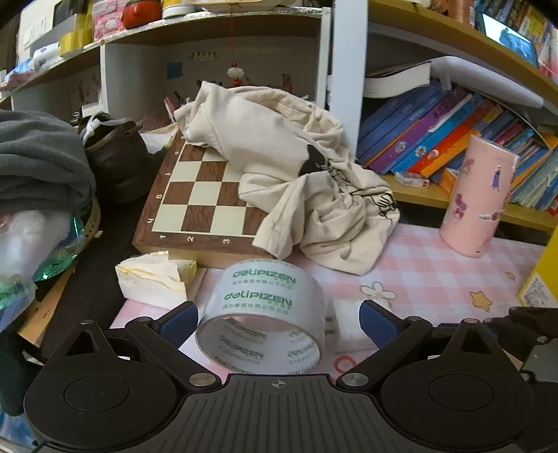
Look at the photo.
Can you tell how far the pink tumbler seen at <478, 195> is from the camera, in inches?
10.3

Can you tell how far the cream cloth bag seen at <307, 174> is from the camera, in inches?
9.3

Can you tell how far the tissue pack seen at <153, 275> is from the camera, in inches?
8.1

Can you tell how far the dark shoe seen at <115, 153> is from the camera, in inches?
9.3

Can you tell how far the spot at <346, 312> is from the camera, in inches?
7.7

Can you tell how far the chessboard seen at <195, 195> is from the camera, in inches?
10.2

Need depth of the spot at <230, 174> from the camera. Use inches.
10.7

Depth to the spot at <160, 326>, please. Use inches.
3.8

